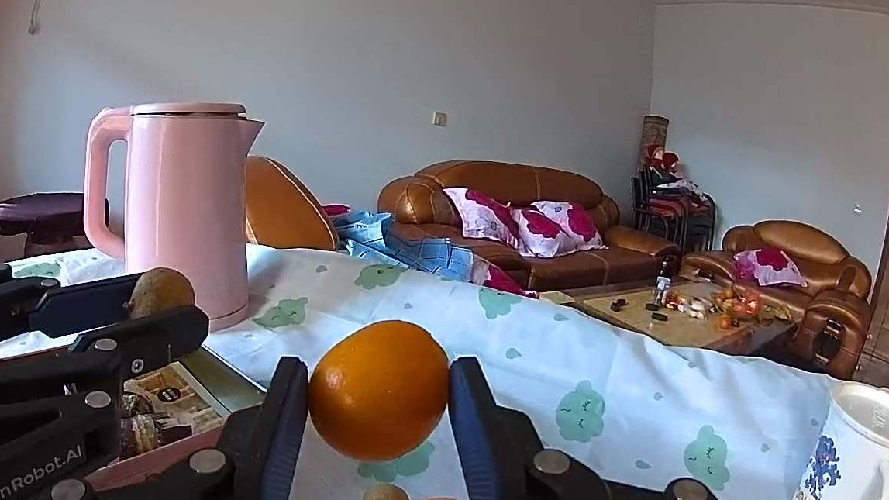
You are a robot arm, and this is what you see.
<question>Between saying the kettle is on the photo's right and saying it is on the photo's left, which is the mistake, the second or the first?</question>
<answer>the first</answer>
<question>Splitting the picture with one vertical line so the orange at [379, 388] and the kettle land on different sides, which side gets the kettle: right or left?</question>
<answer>left</answer>
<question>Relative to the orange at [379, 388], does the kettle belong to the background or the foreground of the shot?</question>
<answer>the background</answer>
